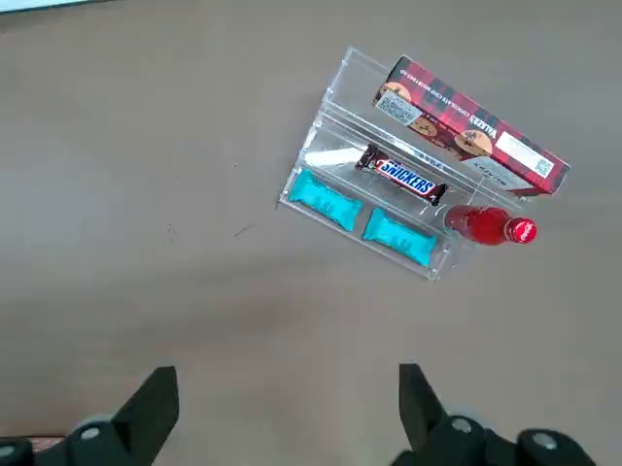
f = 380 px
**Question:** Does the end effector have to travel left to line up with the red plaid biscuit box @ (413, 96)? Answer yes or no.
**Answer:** no

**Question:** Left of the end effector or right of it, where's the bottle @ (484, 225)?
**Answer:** right

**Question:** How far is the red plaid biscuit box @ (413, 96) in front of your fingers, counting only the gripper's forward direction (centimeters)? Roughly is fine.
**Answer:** approx. 29 centimeters

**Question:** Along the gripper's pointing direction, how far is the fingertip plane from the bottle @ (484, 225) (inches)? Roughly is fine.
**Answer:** approx. 13 inches

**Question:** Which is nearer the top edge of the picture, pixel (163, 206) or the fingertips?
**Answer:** pixel (163, 206)

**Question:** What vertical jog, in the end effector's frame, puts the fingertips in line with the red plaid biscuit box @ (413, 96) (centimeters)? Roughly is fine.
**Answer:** 18 centimeters up

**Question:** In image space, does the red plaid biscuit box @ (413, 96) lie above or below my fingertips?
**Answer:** above

